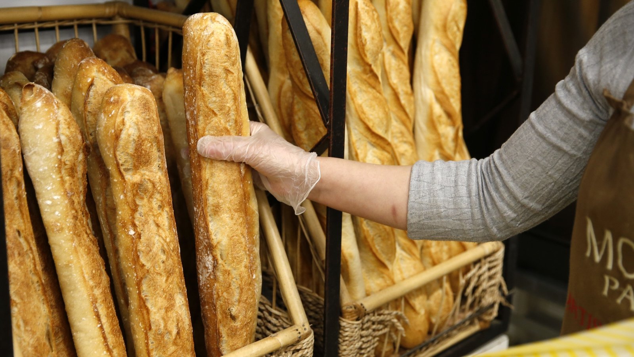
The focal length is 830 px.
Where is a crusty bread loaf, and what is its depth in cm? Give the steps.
Location: (220, 185)
Opposite edges: (208, 15), (233, 348)
Size in pixels = sqrt((233 - 208)^2 + (348 - 15)^2) = 334 px
Actual size: about 42.8 cm
Depth = focal length * actual size / size in pixels = 830 * 42.8 / 334 = 106.4 cm
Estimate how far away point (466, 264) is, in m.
1.365
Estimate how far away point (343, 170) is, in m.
1.116
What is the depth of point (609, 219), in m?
0.940
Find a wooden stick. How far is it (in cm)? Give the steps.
Location: (426, 275)
Opposite edges: (362, 306), (500, 242)
Size in pixels = sqrt((500 - 362)^2 + (306 - 242)^2) = 152 px
Actual size: about 23.7 cm
Depth = focal length * actual size / size in pixels = 830 * 23.7 / 152 = 129.4 cm
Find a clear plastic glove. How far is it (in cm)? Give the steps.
Location: (268, 162)
Opposite edges: (203, 137), (315, 183)
Size in pixels = sqrt((315 - 203)^2 + (183 - 137)^2) = 121 px
Actual size: about 16.2 cm
Depth = focal length * actual size / size in pixels = 830 * 16.2 / 121 = 111.1 cm
